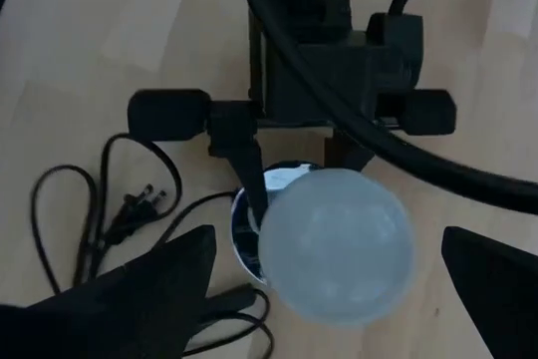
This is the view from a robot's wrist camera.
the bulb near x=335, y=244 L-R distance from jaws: Right by 0.4 centimeters
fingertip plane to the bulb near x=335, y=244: 0.9 centimeters
